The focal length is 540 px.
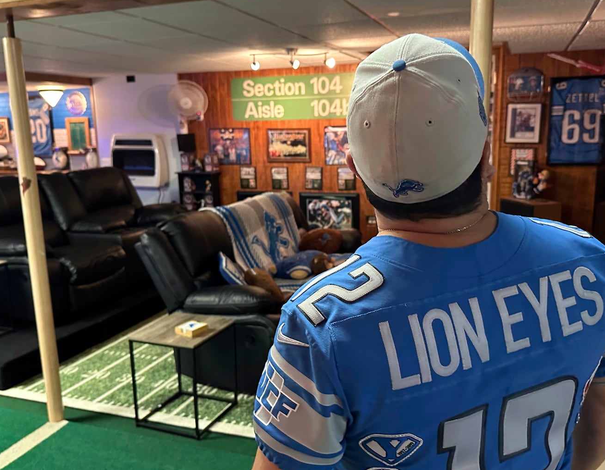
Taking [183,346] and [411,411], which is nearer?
[411,411]

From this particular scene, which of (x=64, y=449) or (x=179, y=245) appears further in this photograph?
(x=179, y=245)

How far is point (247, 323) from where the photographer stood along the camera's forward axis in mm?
3131

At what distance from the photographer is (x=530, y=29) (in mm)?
3967

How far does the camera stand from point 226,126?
7219 millimetres

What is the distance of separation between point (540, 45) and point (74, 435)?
15.4 ft

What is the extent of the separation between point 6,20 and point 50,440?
2109mm

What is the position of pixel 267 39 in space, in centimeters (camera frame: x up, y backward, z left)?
(163, -451, 29)

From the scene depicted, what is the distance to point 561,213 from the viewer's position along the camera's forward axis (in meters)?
5.17

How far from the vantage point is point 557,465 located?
902 millimetres

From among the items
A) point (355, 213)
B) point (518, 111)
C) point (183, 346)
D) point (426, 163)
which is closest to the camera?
point (426, 163)

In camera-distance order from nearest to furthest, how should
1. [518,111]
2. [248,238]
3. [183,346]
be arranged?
[183,346] → [248,238] → [518,111]

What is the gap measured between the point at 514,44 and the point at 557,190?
150cm

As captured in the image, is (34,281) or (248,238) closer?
(34,281)

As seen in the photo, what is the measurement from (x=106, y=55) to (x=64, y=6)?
3352mm

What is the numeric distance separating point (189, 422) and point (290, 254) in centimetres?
207

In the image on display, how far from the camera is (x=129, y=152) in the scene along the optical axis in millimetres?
7603

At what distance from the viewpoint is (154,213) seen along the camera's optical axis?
592cm

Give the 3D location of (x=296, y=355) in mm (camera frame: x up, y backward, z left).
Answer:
(-164, -746, 8)

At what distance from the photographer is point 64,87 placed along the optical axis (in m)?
7.83

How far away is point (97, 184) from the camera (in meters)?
5.91

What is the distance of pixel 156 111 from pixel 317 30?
397 centimetres

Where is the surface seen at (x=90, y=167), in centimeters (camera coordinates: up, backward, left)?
(98, -800, 306)
